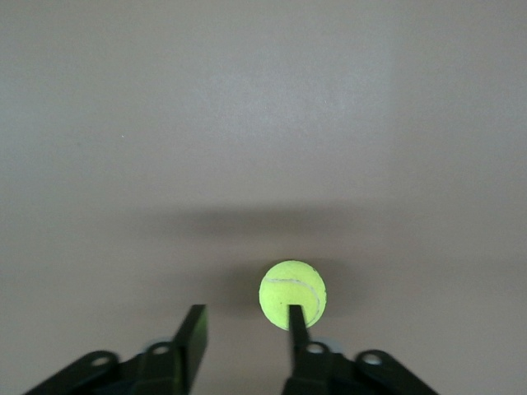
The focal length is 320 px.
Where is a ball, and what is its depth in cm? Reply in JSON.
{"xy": [291, 283], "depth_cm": 29.2}
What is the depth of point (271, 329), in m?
0.343
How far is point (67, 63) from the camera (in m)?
0.310
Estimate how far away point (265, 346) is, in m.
0.345
